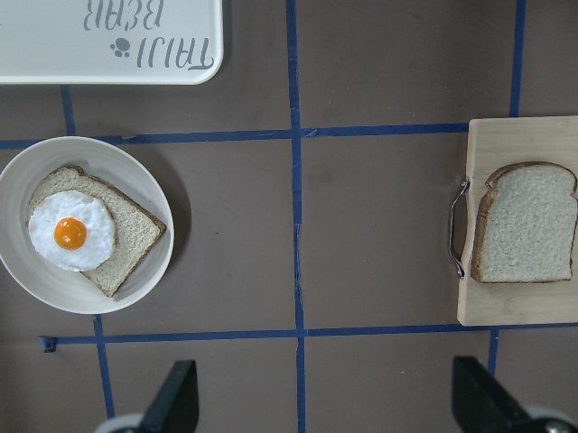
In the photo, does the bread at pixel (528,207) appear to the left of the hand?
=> No.
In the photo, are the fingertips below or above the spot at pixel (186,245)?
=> Below.
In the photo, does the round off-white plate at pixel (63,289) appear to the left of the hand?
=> Yes.
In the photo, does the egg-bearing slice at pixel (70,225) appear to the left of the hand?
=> Yes.
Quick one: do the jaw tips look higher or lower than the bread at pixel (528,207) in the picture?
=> Lower.
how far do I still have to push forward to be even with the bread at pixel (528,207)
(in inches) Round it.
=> 12 inches.
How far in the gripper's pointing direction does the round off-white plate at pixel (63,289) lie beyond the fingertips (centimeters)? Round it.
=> 32 centimeters.
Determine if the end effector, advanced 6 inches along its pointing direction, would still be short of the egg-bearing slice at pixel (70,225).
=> Yes.
